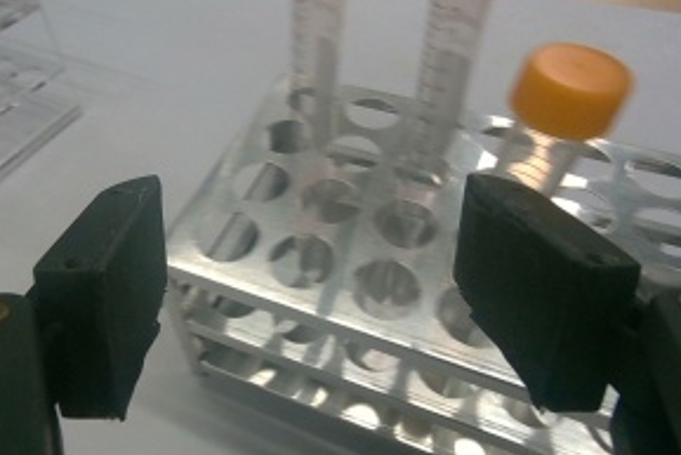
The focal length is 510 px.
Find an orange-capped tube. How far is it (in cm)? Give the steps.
Location: (576, 81)
Opposite edges: (512, 93), (596, 135)
Span in pixels = sqrt((596 - 512)**2 + (135 - 93)**2) = 94 px
True span ~ 1.8 cm
Distance from the camera = focal length * true span / span in pixels = 510 * 1.8 / 94 = 9.8 cm
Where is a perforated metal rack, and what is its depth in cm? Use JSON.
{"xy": [319, 307], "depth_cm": 13.1}
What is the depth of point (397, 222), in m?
0.148
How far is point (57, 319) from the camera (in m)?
0.073
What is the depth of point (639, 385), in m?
0.069
